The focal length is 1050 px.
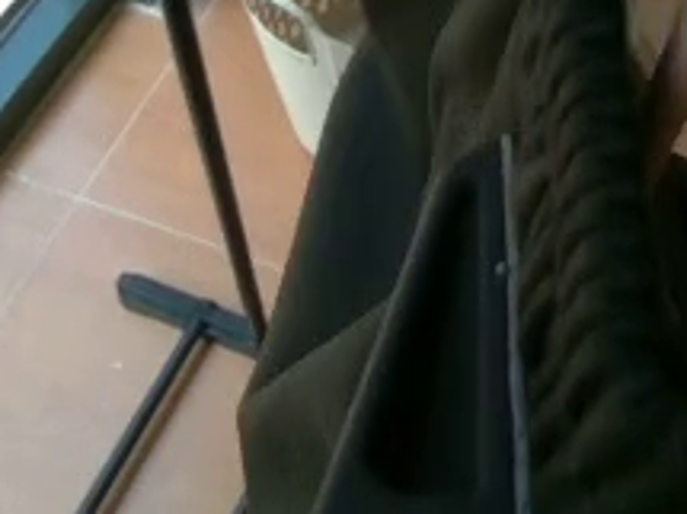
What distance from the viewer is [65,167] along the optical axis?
4.765 ft

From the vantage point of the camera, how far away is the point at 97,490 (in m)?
1.217

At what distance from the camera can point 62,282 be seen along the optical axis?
1364 mm

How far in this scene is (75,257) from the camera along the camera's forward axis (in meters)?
1.383

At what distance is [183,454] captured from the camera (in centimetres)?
124.2

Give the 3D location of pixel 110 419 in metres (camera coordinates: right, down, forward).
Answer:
(-0.264, 0.189, 1.267)

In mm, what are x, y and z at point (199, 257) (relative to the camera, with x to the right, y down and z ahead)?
(-178, -1, 1381)

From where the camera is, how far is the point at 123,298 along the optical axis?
1346mm

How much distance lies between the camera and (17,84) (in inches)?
58.09

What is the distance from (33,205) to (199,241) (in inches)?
8.78

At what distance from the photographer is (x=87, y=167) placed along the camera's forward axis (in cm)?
145.2

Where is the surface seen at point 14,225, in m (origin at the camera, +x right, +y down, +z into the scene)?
(-0.415, -0.043, 1.409)

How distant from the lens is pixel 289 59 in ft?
4.098
